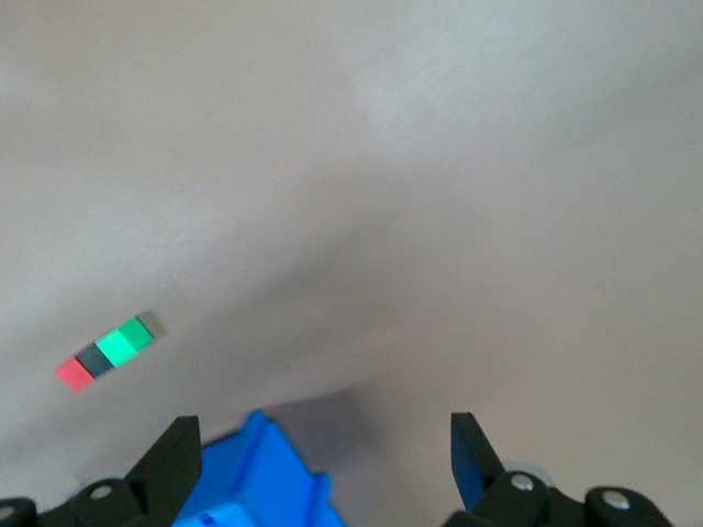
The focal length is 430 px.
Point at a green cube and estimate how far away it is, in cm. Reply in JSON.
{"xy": [131, 336], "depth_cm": 48.0}
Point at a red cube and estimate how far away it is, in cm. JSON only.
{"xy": [75, 374], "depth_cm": 49.0}
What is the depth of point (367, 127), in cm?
41.1
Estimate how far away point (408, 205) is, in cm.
43.1
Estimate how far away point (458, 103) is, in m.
0.397
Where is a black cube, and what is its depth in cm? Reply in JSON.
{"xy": [96, 359], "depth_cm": 49.2}
